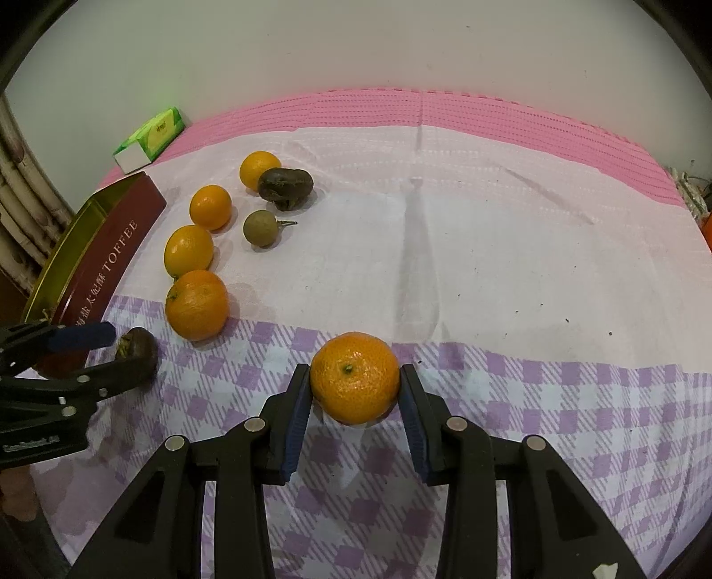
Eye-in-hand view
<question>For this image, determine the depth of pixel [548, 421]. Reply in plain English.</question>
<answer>10.1 cm from the camera.</answer>
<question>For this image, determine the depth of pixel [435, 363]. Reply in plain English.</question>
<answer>12.2 cm from the camera.</answer>
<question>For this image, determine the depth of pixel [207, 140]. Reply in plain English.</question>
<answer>32.5 cm from the camera.</answer>
